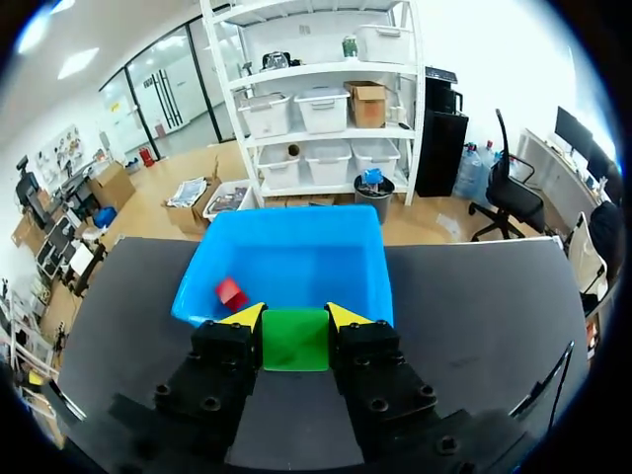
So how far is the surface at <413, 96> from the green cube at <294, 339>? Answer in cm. 167.1 centimetres
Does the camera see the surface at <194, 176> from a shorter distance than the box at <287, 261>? no
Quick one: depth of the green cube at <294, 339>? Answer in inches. 3.6 inches
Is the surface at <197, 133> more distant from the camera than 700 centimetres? no
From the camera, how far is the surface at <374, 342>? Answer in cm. 6.9 centimetres
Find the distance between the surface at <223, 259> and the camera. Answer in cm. 30.0 centimetres
